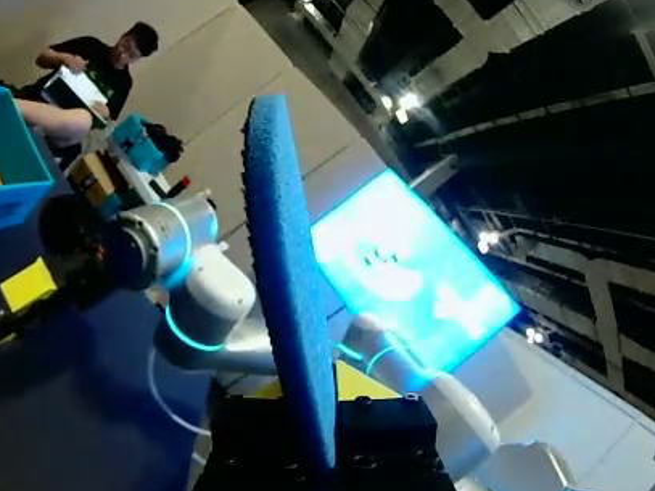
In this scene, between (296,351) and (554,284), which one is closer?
(296,351)

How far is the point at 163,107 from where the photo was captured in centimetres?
211.0

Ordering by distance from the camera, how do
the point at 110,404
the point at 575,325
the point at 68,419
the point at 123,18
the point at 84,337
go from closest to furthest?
1. the point at 68,419
2. the point at 110,404
3. the point at 84,337
4. the point at 123,18
5. the point at 575,325

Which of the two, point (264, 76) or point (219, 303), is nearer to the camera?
point (219, 303)

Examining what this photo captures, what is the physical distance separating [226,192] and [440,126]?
4453 millimetres

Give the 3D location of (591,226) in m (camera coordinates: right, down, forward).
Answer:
(3.745, -0.232, 3.772)

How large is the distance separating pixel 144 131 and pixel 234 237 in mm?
886

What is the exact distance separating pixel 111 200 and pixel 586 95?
13.888 feet

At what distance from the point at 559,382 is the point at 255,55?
3.379m

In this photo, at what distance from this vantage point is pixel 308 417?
0.213 feet

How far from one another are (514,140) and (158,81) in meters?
4.397

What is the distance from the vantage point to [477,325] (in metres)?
1.404

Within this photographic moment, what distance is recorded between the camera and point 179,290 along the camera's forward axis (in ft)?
1.356

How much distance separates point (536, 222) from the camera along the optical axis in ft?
15.813

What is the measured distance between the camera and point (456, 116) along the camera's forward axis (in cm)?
486.6

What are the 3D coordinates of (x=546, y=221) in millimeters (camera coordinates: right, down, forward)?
(3463, -350, 4589)

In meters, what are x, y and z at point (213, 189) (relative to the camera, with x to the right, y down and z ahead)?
(-0.754, -0.367, 2.138)

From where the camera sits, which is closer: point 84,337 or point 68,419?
point 68,419

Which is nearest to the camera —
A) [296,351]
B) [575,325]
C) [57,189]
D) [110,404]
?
[296,351]

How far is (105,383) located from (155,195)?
1302 millimetres

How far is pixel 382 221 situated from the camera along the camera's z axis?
68.40 inches

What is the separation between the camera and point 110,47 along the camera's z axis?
1.377 m

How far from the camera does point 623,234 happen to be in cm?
323.3
